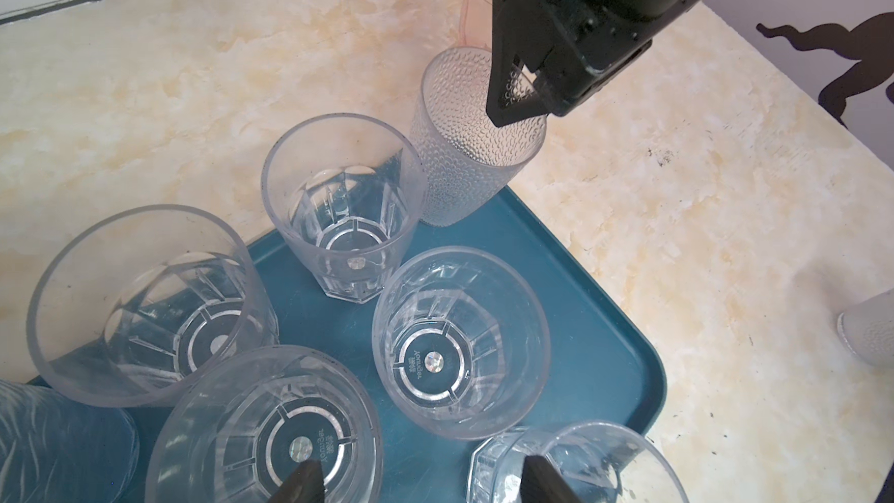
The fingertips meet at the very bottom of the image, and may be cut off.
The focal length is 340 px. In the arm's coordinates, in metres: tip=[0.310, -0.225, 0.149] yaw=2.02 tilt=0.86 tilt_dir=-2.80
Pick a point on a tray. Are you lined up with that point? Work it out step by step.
Tray: at (606, 383)
Spot straight below the gripper: (389, 455)
Error right in the picture: about 0.161 m
Error up in the picture: about 0.043 m
Picture right, in the arm's axes = (cos(yaw), sin(yaw)) = (cos(2.02), sin(2.02)) = (-0.434, 0.901)
Picture up, in the arm's axes = (-sin(yaw), cos(yaw)) = (-0.901, -0.434)
Move = error right * picture right + error up * picture up = 0.161 * (-0.434, 0.901) + 0.043 * (-0.901, -0.434) = (-0.109, 0.126) m
Target = tip + move = (0.310, -0.225) + (-0.109, 0.126) = (0.201, -0.099) m
Distance to move = sqrt((-0.109)^2 + 0.126^2) = 0.167 m
Lined up (within 0.02 m)? 0.167 >= 0.02, so no
